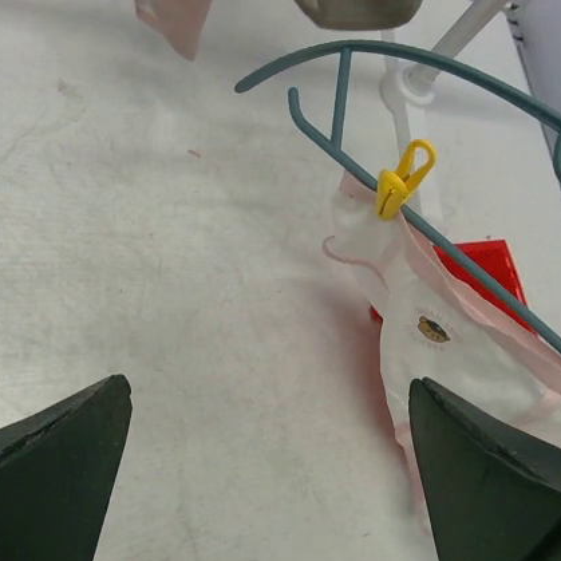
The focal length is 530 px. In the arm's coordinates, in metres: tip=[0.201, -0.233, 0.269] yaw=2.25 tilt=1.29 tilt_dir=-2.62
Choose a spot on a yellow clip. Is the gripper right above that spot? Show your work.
Yellow clip: pixel (396, 186)
Where the gripper would land: (106, 466)
Error right in the picture ≈ 0.097 m
Error up in the picture ≈ 0.134 m
Picture right, in the arm's axes = (cos(yaw), sin(yaw)) = (cos(2.25), sin(2.25)) = (-0.628, 0.778)
Picture up, in the arm's axes = (-sin(yaw), cos(yaw)) = (-0.778, -0.628)
Move = error right × picture right + error up × picture up = 0.097 × (-0.628, 0.778) + 0.134 × (-0.778, -0.628) = (-0.165, -0.009) m
Target = tip + move = (0.201, -0.233) + (-0.165, -0.009) = (0.036, -0.242) m
Length of the move = √((-0.165)² + (-0.009)²) = 0.165 m
Lined up (within 0.02 m)? 0.165 ≥ 0.02, so no
